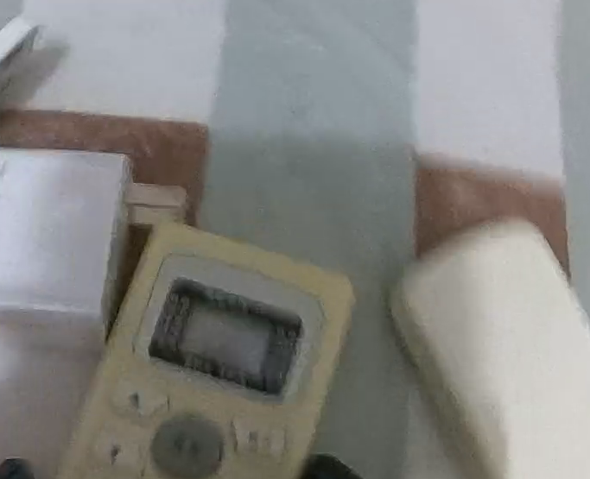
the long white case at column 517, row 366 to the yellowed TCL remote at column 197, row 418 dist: 82 mm
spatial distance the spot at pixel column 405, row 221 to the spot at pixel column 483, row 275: 30 mm
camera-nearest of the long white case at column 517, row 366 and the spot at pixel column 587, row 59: the long white case at column 517, row 366
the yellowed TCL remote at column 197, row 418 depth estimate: 134 mm
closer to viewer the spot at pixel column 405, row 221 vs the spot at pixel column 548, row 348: the spot at pixel column 548, row 348
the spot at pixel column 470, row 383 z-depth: 152 mm
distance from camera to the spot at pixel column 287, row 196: 180 mm
